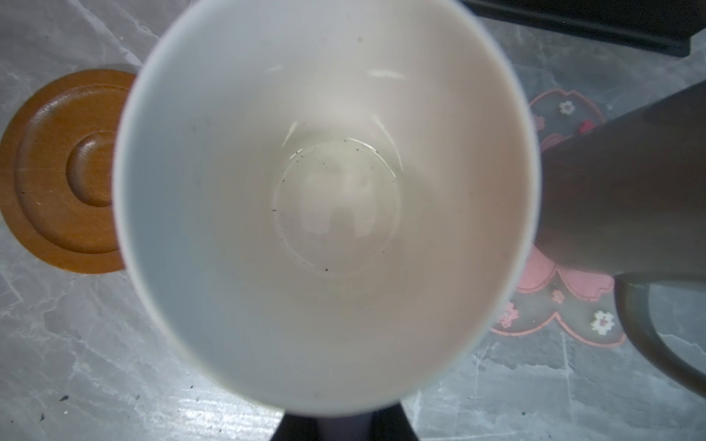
I'm checking: the spot at pixel 106,230 further than 6 cm from the camera? Answer yes or no. Answer: Yes
As seen in the photo, which lies farther from the camera: the spot at pixel 73,331 or the spot at pixel 508,59? Answer: spot at pixel 508,59
Depth estimate for the spot at pixel 596,15, please. Use cm. Roughly is fine. Just the number. Answer: 16
Straight-line distance, the spot at pixel 508,59 to the spot at pixel 548,373 (cm)? Roughly is fine. Just the number. Answer: 19
Where along the depth axis is the spot at pixel 548,373, counting from the camera (cm)? Roughly is fine. Just the number. Answer: 15
